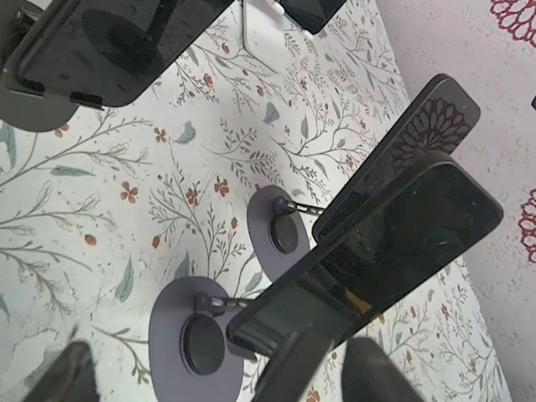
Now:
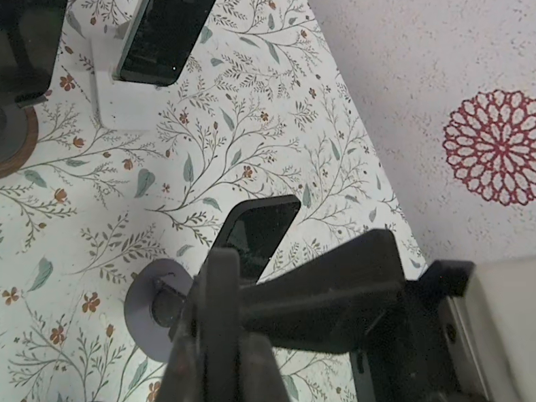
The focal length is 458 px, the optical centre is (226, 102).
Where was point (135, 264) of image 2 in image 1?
[259, 178]
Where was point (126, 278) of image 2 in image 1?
[251, 185]
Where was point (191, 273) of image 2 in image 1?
[306, 216]
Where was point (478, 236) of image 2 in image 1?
out of view
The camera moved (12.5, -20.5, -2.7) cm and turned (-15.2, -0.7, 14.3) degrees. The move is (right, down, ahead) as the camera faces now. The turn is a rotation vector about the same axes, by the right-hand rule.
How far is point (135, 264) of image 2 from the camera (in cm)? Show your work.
Same point in image 1: (259, 178)
Lens distortion: small, but non-square pixels can throw off triangulation
Depth ≈ 44.6 cm
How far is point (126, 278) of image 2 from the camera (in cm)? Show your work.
Same point in image 1: (251, 185)
Lens distortion: small, but non-square pixels can throw off triangulation
Depth ≈ 43.6 cm
